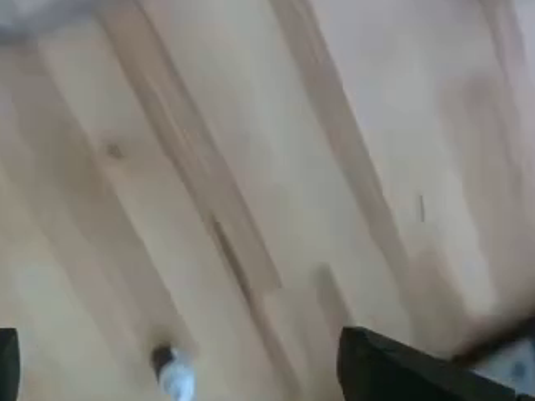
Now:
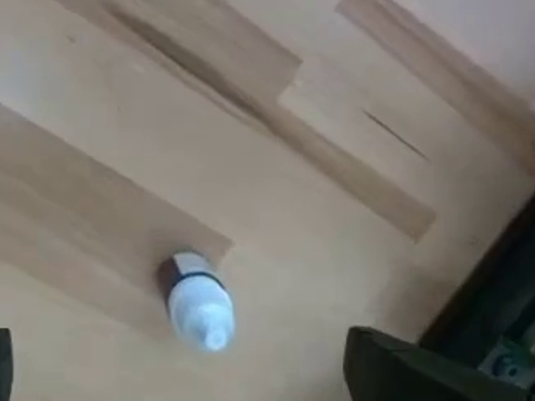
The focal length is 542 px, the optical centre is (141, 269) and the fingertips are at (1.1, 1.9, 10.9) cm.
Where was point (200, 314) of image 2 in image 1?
[179, 385]
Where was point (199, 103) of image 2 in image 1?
[225, 279]
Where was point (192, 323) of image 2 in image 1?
[175, 388]
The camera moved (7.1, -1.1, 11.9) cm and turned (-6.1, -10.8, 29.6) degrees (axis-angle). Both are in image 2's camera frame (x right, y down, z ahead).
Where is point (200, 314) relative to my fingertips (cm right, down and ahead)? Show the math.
Same point in image 1: (179, 385)
Lens distortion: small
With the camera's turn undone = (179, 385) rotated by (6.1, 10.8, -29.6) degrees = (318, 271)
Disparity in x = 318 - 200 = 118 px
Pixels from centre = 318 - 141 = 177 px
Depth = (focal length × move right - pixels from centre × move ahead) / disparity = (542 × 7.1 - 177 × 11.9) / 118 = (3848.2 - 2106.3) / 118 = 1741.9 / 118 = 14.8 cm
Right of the camera = (x - centre x) × depth / focal length = (200 - 141) × 14.8 / 542 = 1.6 cm
Down from the camera = (y - centre y) × depth / focal length = (314 - 269) × 14.8 / 542 = 1.2 cm
Offset = (right, down, depth) - fingertips = (1.6, 1.2, 14.8) - (1.1, 1.9, 10.9) = (0.5, -0.7, 3.9) cm
Between the fingers? no
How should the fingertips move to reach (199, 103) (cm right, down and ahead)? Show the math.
Same point in image 1: (225, 279)
Lens distortion: small
With the camera's turn undone = (225, 279) rotated by (6.1, 10.8, -29.6) degrees = (309, 150)
Disparity in x = 309 - 199 = 110 px
Pixels from centre = 309 - 141 = 168 px
Depth = (focal length × move right - pixels from centre × move ahead) / disparity = (542 × 7.1 - 168 × 11.9) / 110 = (3848.2 - 1999.2) / 110 = 1849 / 110 = 16.8 cm
Right of the camera = (x - centre x) × depth / focal length = (199 - 141) × 16.8 / 542 = 1.8 cm
Down from the camera = (y - centre y) × depth / focal length = (103 - 269) × 16.8 / 542 = -5.1 cm
Offset = (right, down, depth) - fingertips = (1.8, -5.1, 16.8) - (1.1, 1.9, 10.9) = (0.7, -7.0, 5.9) cm
Between the fingers? no
